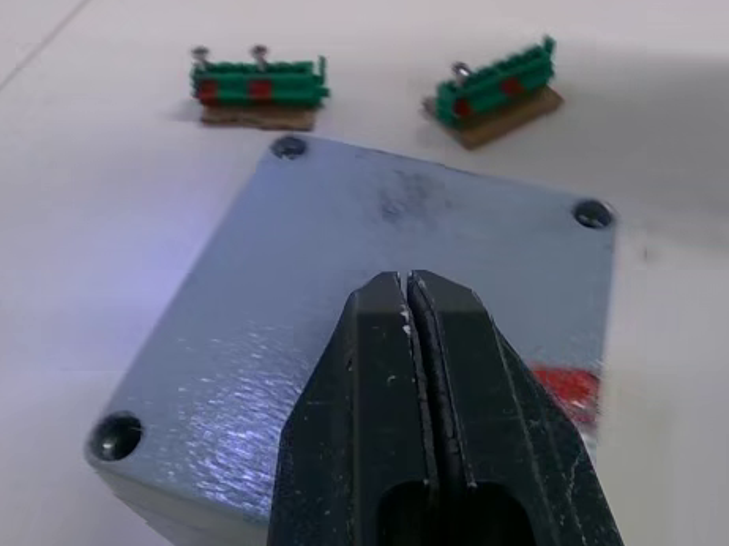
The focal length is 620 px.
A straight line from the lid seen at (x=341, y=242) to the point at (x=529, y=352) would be 4.0 centimeters long.
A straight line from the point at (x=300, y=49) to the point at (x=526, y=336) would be 19.1 centimeters long.
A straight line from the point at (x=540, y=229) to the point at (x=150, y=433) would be 7.9 centimeters long.
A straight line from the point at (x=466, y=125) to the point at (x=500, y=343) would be 15.7 centimeters long.
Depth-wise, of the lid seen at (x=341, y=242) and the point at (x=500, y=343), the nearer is the point at (x=500, y=343).
